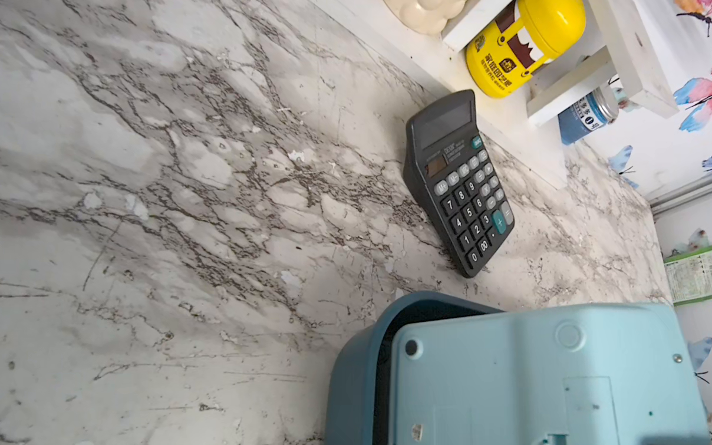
In camera coordinates, the spot at (13, 181) has a depth of 215 mm.
When the spot at (108, 304) and the spot at (421, 224) are compared by camera distance, the farther is the spot at (421, 224).
Of the spot at (406, 210) and the spot at (5, 203), the one in front from the camera's view is the spot at (5, 203).
Between the spot at (237, 154) and the spot at (593, 362), the one lying at greater depth is the spot at (237, 154).
